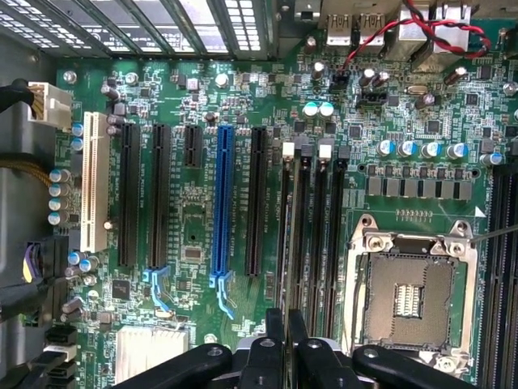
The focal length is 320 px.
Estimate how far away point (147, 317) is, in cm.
21.0
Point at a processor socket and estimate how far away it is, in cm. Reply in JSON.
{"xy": [409, 292], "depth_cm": 19.5}
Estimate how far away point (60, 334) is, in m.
0.208
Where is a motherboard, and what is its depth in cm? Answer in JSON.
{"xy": [194, 220], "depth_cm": 20.5}
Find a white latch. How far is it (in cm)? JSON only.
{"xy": [288, 150], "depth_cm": 18.1}
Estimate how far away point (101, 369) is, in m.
0.214
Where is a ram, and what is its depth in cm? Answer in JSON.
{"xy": [291, 254], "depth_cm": 19.8}
